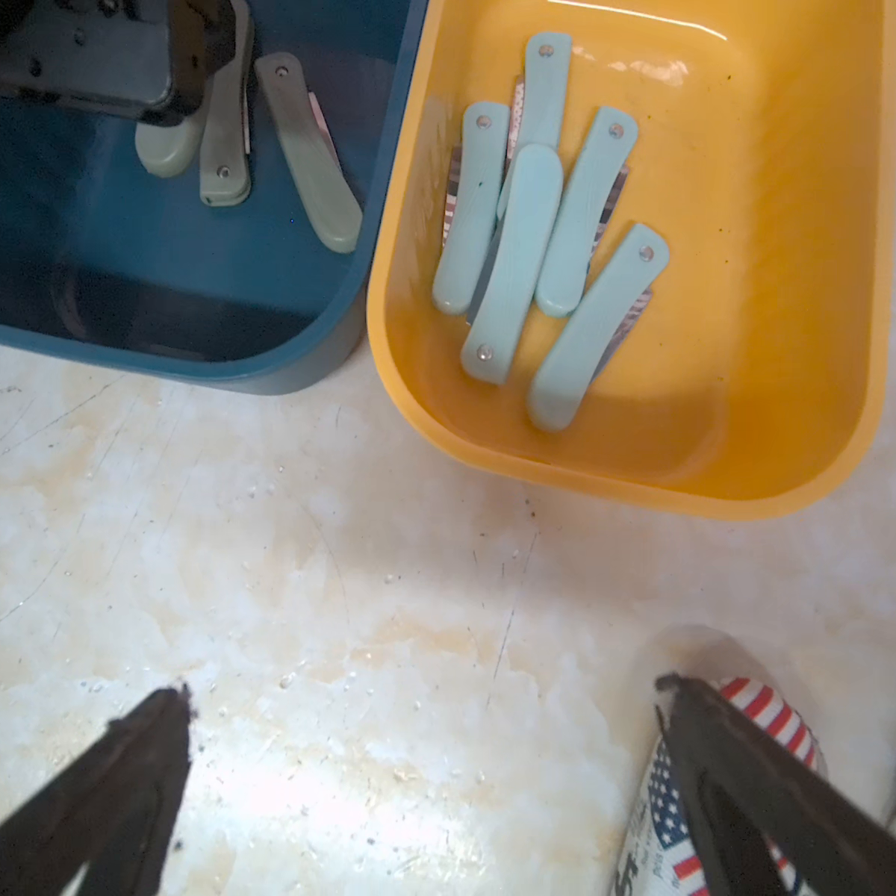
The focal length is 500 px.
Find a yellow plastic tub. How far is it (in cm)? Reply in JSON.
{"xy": [729, 412], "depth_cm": 22.0}
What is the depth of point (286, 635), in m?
0.208
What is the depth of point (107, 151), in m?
0.241
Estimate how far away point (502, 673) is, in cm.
20.6
